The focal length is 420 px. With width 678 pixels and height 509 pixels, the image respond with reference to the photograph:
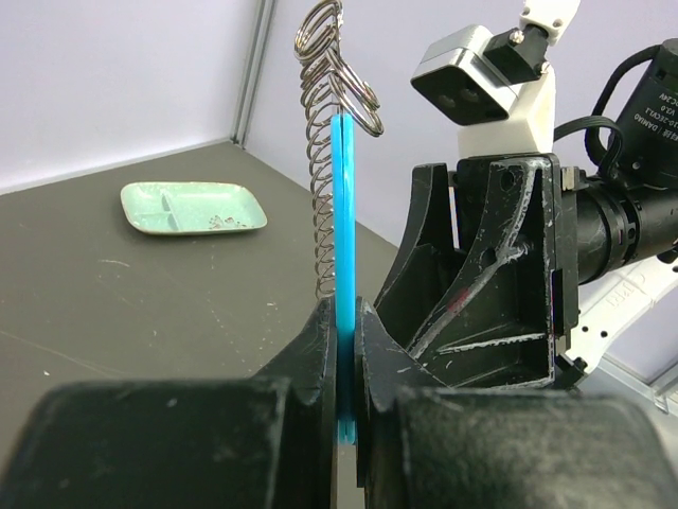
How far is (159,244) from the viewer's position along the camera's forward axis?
61.8cm

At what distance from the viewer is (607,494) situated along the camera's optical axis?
2.8cm

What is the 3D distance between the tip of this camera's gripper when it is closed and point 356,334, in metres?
0.04

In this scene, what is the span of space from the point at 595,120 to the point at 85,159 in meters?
0.77

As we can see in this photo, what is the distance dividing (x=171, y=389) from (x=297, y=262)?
0.67 meters

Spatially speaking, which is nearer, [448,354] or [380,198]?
[448,354]

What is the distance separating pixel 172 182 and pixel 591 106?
2.264ft

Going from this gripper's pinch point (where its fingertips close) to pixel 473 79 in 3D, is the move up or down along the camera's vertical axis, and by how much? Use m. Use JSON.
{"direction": "up", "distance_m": 0.097}

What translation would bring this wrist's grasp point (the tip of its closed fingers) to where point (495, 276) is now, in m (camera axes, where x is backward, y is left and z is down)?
(-0.030, -0.065, -0.010)

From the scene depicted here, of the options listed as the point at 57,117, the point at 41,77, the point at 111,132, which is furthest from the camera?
the point at 111,132

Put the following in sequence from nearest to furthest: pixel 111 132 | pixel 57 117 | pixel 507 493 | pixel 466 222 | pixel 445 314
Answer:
pixel 507 493 → pixel 445 314 → pixel 466 222 → pixel 57 117 → pixel 111 132

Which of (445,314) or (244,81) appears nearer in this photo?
(445,314)

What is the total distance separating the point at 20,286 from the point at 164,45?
46.8 cm

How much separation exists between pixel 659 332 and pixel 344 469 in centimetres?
62.6

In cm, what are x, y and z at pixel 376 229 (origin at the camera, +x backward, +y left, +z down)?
(-88.8, -6.9, -5.5)

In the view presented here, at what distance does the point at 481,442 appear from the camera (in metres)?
0.03

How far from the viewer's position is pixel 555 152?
68.5 centimetres

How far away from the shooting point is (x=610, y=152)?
0.708 ft

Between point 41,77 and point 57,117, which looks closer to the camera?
point 41,77

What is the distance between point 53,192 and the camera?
2.065 feet

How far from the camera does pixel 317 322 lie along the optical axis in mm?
116

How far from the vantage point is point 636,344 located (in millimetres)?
750

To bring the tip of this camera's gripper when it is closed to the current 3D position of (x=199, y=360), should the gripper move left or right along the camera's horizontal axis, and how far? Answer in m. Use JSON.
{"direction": "left", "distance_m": 0.174}

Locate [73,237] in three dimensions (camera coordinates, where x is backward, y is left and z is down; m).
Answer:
(-0.572, 0.378, -0.025)

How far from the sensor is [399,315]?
21.6 centimetres

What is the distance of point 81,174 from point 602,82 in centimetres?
84.2

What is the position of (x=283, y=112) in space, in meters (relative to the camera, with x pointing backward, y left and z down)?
(-0.932, 0.138, -0.321)
